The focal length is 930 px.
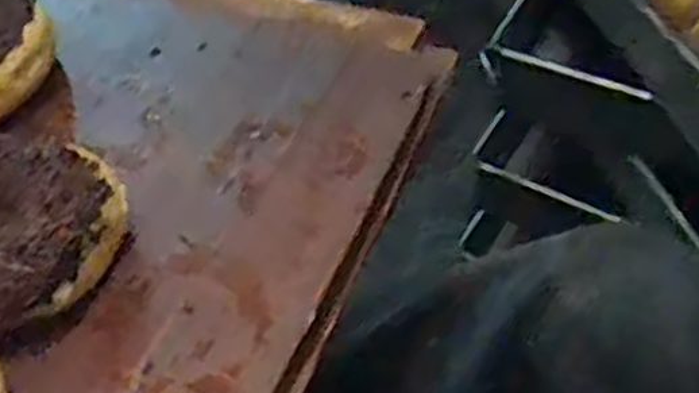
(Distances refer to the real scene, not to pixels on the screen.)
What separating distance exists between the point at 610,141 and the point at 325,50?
0.29 m

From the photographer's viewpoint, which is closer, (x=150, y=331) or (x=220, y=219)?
(x=150, y=331)

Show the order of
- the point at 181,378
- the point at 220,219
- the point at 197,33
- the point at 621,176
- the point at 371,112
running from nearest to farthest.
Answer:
the point at 181,378
the point at 220,219
the point at 371,112
the point at 197,33
the point at 621,176

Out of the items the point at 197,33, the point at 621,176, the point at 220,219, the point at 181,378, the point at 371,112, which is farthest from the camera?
the point at 621,176

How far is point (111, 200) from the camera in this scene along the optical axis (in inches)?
15.55

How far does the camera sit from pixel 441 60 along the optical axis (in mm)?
491

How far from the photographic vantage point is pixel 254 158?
43.6cm

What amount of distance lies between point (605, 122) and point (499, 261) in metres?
0.17

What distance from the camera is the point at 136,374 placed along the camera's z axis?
1.194ft

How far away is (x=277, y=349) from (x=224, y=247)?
5.7cm

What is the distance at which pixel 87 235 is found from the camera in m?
0.38

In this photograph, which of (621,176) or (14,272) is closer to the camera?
(14,272)

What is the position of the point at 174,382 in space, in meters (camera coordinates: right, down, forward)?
(-0.068, 0.072, 0.362)

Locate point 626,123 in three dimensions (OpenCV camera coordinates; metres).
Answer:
(0.200, -0.053, 0.664)

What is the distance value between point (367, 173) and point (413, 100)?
55 millimetres

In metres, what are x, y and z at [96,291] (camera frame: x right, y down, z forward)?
(-0.106, 0.040, 0.392)

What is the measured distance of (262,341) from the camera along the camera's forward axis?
0.37m

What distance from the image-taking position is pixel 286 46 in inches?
19.72

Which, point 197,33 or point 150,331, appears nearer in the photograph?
point 150,331

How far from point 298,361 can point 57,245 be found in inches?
4.23

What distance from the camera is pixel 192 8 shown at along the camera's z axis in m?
0.53

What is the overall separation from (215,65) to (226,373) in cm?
20.2

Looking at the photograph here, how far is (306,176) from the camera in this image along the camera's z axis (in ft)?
1.42
